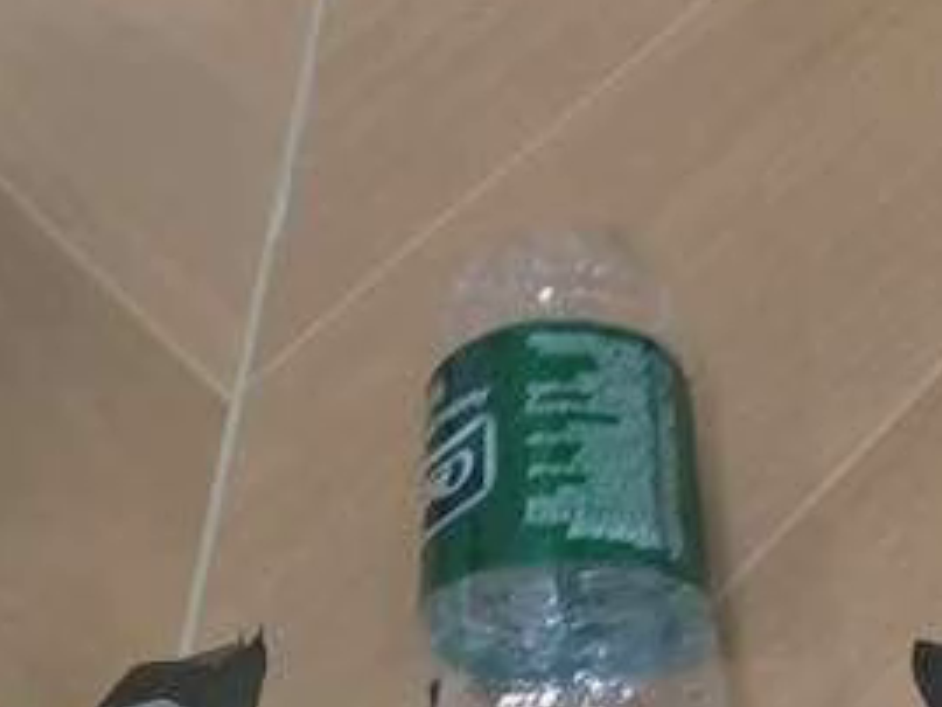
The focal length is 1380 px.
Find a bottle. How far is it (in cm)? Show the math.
Location: (562, 544)
Edges: (425, 529), (697, 499)
Span in the image = √((697 - 425)² + (529 - 499)²) = 274 px
Real span ≈ 5.5 cm
Depth = focal length · real span / span in the image = 1380 · 5.5 / 274 = 27.7 cm
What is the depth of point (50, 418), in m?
0.392
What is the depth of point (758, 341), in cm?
34.7
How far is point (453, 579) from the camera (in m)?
0.269
